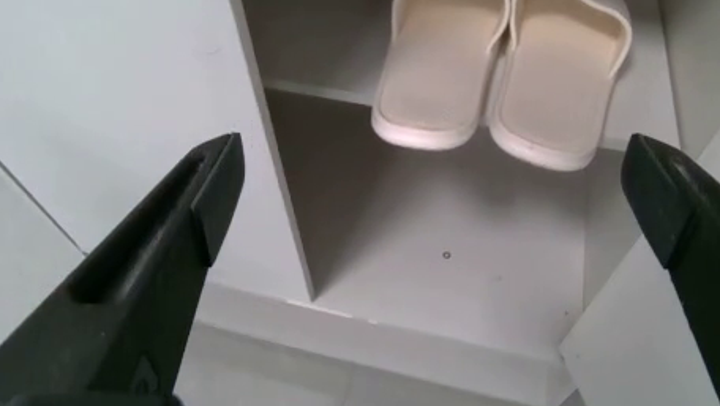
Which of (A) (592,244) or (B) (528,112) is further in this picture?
(A) (592,244)

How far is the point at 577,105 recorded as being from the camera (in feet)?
1.11

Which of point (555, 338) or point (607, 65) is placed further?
point (555, 338)

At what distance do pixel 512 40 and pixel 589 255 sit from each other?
257 millimetres

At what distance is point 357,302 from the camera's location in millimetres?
536

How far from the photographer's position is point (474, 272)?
1.760 feet

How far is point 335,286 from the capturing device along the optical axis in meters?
0.55

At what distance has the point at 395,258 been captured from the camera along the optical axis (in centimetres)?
56.0

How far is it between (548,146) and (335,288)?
296 mm

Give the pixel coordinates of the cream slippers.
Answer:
(504, 59)

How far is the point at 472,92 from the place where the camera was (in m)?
0.35

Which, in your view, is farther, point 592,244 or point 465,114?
point 592,244

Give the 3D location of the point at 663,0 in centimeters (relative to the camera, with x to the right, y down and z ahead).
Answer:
(26.5, -17.6, 42.1)

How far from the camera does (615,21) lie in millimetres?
369

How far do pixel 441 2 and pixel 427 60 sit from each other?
0.200ft

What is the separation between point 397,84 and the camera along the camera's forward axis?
362 millimetres

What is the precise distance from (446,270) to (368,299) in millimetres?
86

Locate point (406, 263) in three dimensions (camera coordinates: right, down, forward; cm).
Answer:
(5.1, 6.4, 55.6)
